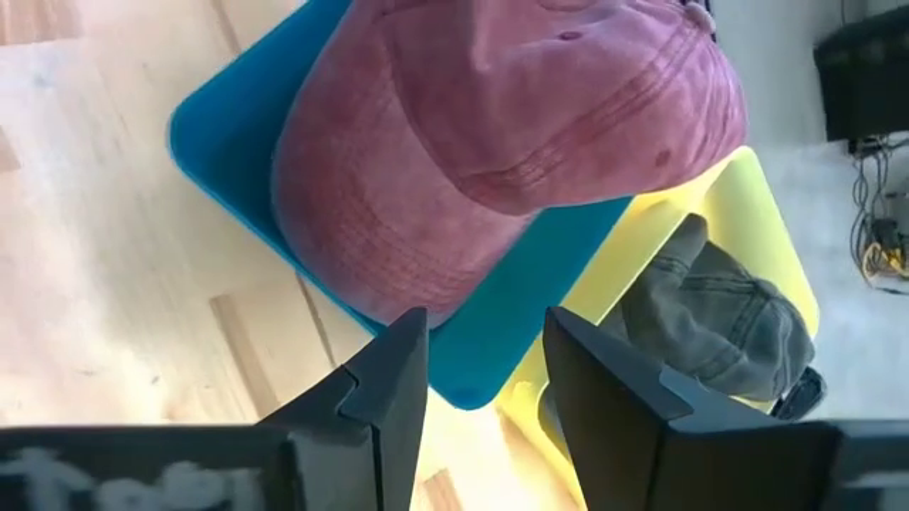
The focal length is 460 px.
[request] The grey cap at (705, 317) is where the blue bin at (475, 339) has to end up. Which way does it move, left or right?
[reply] right
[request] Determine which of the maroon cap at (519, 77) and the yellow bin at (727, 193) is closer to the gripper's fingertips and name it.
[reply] the maroon cap
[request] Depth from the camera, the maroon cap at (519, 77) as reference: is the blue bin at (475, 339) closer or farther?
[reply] farther
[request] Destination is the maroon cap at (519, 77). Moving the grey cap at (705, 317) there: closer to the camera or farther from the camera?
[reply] closer
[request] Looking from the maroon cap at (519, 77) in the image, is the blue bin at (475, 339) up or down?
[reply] down
